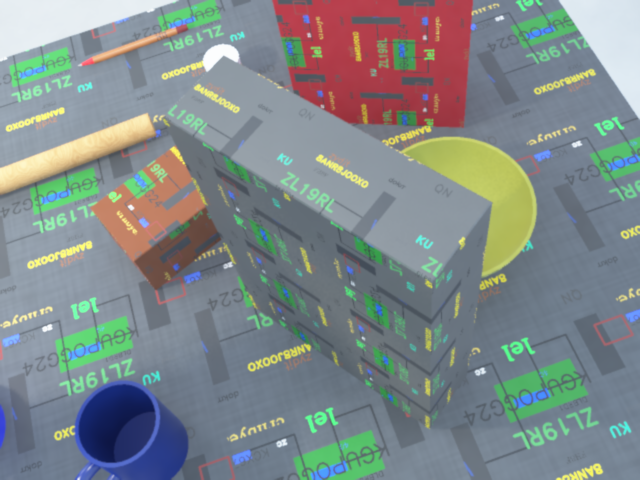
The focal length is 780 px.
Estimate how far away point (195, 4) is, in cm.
88.9
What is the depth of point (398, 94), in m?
0.73
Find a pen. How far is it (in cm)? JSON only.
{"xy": [136, 45], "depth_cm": 86.2}
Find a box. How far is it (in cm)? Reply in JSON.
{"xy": [338, 234], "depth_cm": 41.8}
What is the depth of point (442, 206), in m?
0.41
